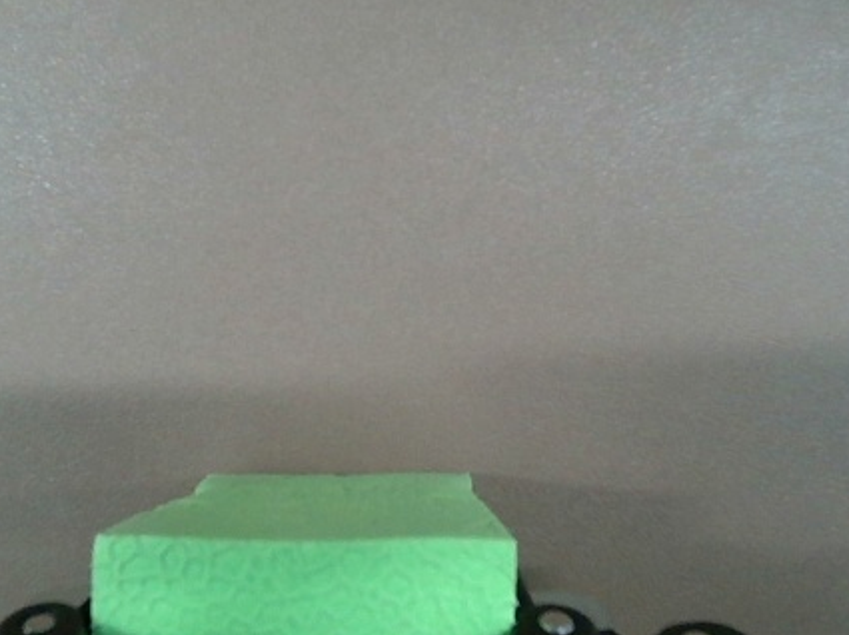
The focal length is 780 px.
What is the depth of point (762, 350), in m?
0.164
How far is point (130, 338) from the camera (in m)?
0.164
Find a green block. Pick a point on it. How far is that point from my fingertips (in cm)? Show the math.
Where the fingertips would meet: at (333, 572), depth: about 16.4 cm
Green block: at (280, 612), depth: about 10.5 cm
Ahead = object depth - fingertip depth = 10.5 - 16.4 = -5.9 cm
Right of the fingertips: about -0.3 cm
Down from the fingertips: about -1.7 cm
Total distance = sqrt(ahead^2 + right^2 + down^2) = sqrt((-5.9)^2 + (-0.3)^2 + (-1.7)^2) = 6.1 cm
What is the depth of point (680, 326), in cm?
16.3
